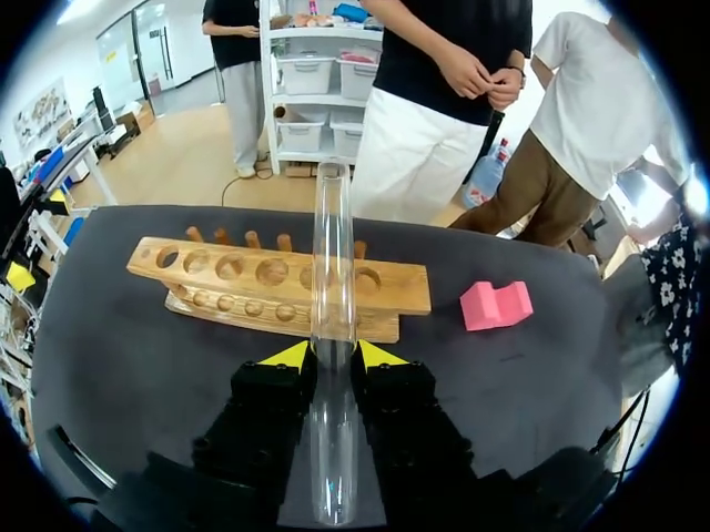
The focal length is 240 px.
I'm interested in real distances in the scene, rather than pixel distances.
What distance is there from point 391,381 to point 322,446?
5.4cm

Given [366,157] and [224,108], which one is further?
[224,108]

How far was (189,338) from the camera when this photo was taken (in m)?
0.190

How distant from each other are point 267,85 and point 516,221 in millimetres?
1354

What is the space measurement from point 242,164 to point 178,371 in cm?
155.6

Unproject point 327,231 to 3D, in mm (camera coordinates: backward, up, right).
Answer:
(-118, 14, -7)

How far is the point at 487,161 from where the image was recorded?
122.4 centimetres

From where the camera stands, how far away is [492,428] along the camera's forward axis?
0.510 ft

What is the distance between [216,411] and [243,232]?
0.205 meters

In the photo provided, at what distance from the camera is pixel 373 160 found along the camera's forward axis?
1.966 ft

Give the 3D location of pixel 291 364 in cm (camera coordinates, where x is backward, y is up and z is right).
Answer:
(-8.4, -4.1, -1.9)

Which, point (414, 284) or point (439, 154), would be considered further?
point (439, 154)

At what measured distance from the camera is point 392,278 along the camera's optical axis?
15.1cm

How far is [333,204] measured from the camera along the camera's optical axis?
0.412 ft

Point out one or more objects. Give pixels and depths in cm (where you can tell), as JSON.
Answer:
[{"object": "pink block", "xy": [496, 305]}, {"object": "test tube", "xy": [331, 288], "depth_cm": 10.6}, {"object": "wooden rack", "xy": [396, 290], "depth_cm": 14.6}]

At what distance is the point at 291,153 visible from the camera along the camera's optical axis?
139.7 cm

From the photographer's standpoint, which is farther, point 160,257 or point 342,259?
point 160,257

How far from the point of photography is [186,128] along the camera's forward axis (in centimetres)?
203.1
